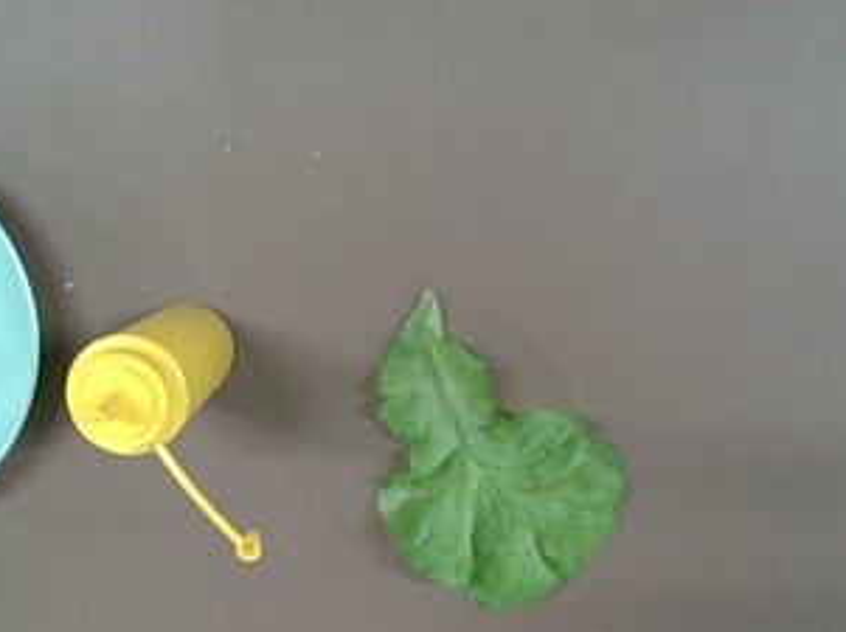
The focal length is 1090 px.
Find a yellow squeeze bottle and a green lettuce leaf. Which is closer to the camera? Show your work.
Yellow squeeze bottle: pixel (141, 380), depth ≈ 40.7 cm
Green lettuce leaf: pixel (504, 501), depth ≈ 56.8 cm
Depths: 40.7 < 56.8
Answer: yellow squeeze bottle
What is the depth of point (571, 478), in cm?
56.6
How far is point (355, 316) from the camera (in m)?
0.553
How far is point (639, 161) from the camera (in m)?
0.532
